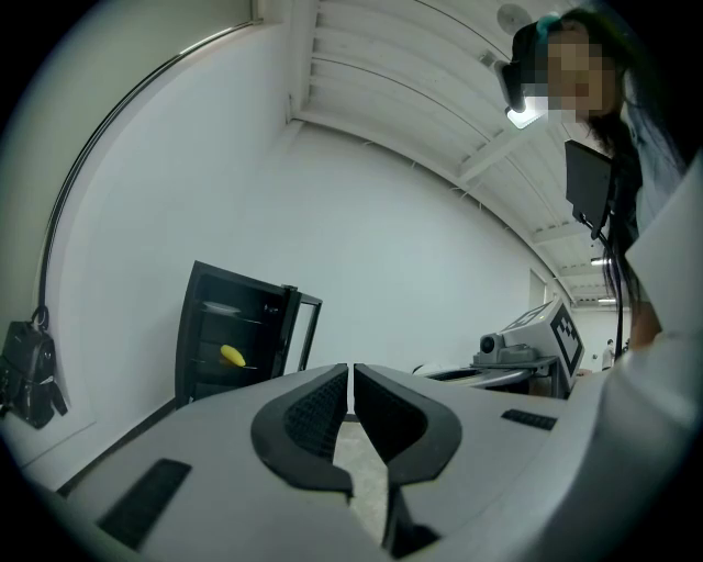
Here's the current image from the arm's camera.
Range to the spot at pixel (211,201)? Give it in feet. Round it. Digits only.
3
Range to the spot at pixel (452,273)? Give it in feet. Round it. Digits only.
5
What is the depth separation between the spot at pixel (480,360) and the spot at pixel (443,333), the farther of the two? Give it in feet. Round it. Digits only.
5
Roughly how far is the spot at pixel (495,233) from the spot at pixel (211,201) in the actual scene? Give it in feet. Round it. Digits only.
10
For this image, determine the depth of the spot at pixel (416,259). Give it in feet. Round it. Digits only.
5
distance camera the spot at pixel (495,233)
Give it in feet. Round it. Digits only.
6
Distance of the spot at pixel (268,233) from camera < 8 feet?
yes
